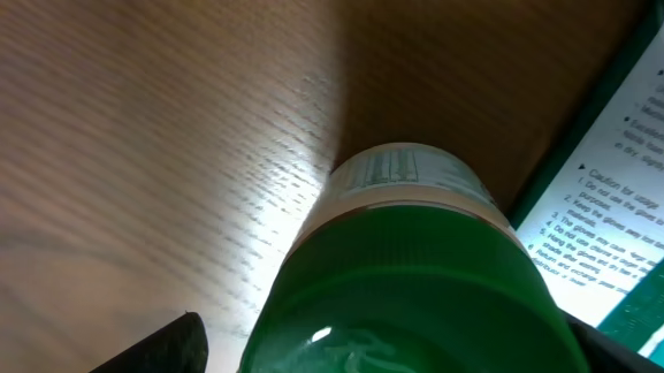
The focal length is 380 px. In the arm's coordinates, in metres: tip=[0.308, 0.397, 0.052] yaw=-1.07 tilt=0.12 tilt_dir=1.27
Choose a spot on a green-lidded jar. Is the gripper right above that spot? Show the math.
Green-lidded jar: at (410, 326)
Spot straight below the gripper: (375, 245)
Gap right in the image ~ 0.011 m
Gap up in the image ~ 0.027 m, ignoring height (the point only appears below the landing spot because of the viewpoint)
Image right, in the arm's axes = (cos(yaw), sin(yaw)) = (cos(-1.07), sin(-1.07)) = (0.480, -0.877)
Image up, in the arm's axes = (-sin(yaw), cos(yaw)) = (0.877, 0.480)
Move = gap right * image right + gap up * image up = 0.011 * (0.480, -0.877) + 0.027 * (0.877, 0.480) = (0.029, 0.003) m
Target = tip + move = (0.308, 0.397) + (0.029, 0.003) = (0.337, 0.400) m
Length of the move = sqrt(0.029**2 + 0.003**2) = 0.029 m
Lined up (within 0.02 m)? 0.029 >= 0.02, so no
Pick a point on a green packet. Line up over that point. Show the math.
Green packet: at (623, 214)
Spot straight below the gripper: (375, 245)
Gap right in the image ~ 0.081 m
Gap up in the image ~ 0.022 m
Image right, in the arm's axes = (cos(yaw), sin(yaw)) = (cos(-1.07), sin(-1.07)) = (0.480, -0.877)
Image up, in the arm's axes = (-sin(yaw), cos(yaw)) = (0.877, 0.480)
Move = gap right * image right + gap up * image up = 0.081 * (0.480, -0.877) + 0.022 * (0.877, 0.480) = (0.058, -0.060) m
Target = tip + move = (0.308, 0.397) + (0.058, -0.060) = (0.366, 0.337) m
Length of the move = sqrt(0.058**2 + (-0.060)**2) = 0.083 m
Already lined up (within 0.02 m)? 0.083 >= 0.02, so no
